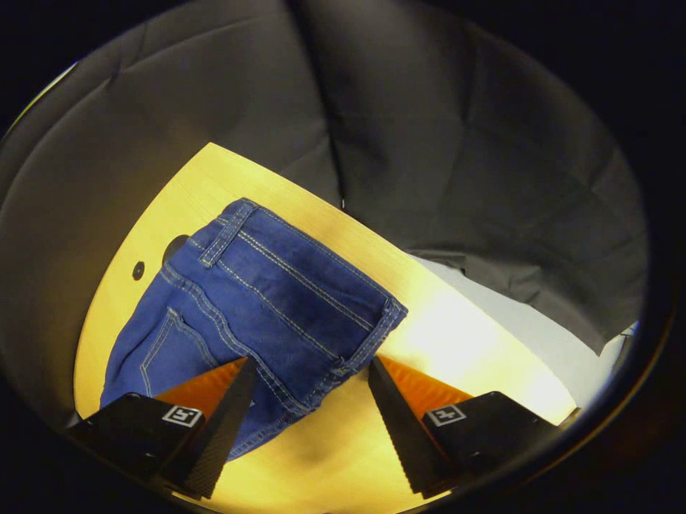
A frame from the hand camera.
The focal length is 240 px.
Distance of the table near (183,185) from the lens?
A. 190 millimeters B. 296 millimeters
A
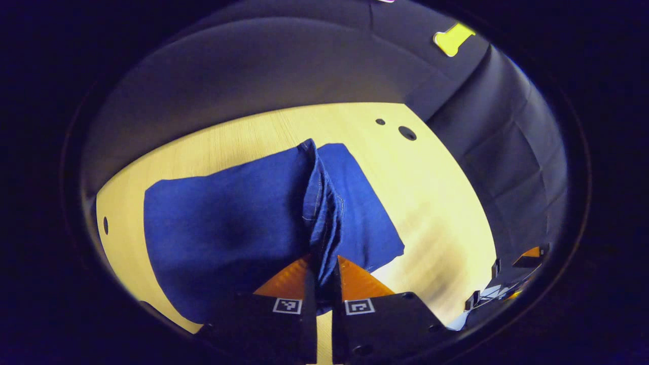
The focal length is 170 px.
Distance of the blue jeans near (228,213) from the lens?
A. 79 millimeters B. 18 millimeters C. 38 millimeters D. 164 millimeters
D
